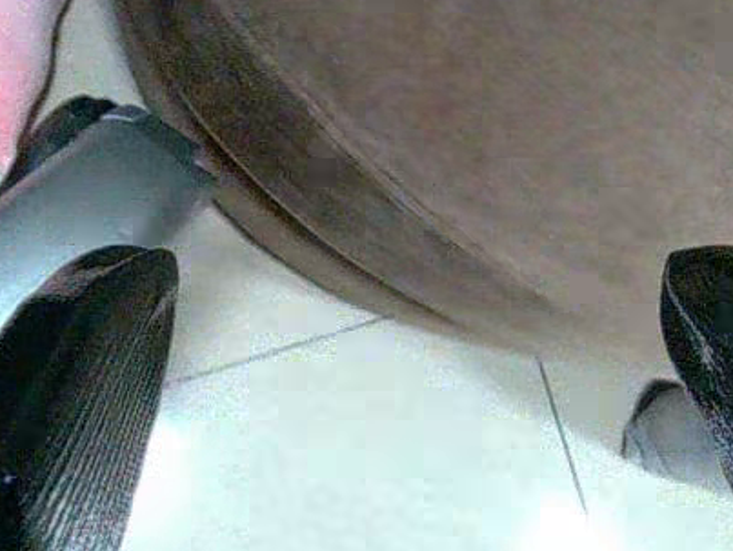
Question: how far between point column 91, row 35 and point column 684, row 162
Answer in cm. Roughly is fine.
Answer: That's roughly 50 cm.

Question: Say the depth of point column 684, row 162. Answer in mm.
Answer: The camera is 337 mm from point column 684, row 162.

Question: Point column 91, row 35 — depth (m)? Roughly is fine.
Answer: About 0.62 m from the camera.

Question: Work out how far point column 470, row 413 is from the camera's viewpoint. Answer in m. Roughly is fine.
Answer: I'd say 0.68 m.

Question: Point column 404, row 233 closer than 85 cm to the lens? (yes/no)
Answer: Yes

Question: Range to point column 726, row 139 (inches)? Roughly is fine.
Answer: The depth is 13 in.

